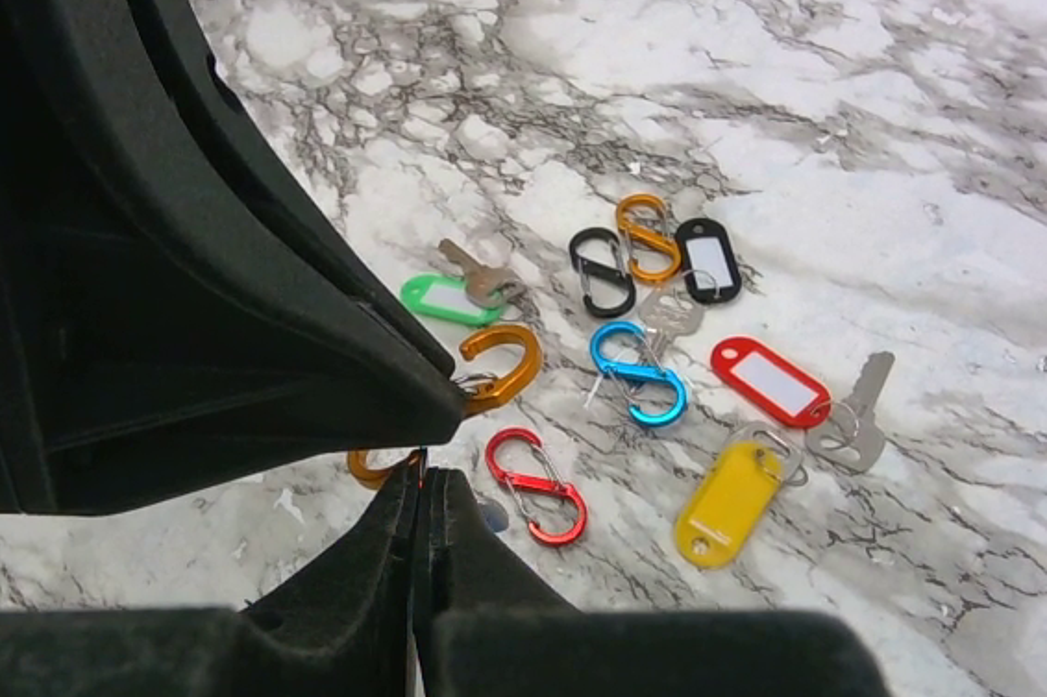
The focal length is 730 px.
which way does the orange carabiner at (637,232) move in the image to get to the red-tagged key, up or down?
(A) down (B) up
(A) down
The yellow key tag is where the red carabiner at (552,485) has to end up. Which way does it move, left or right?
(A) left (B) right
(B) right
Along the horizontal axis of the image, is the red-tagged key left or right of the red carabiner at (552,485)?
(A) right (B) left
(A) right
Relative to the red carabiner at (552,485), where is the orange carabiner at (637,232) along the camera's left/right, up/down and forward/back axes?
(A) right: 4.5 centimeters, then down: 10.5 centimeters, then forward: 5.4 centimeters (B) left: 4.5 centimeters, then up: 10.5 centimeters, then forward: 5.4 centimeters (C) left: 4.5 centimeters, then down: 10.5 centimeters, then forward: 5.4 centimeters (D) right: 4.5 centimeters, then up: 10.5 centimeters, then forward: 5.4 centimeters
(D) right: 4.5 centimeters, then up: 10.5 centimeters, then forward: 5.4 centimeters
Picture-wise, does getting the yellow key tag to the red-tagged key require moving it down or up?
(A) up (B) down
(A) up
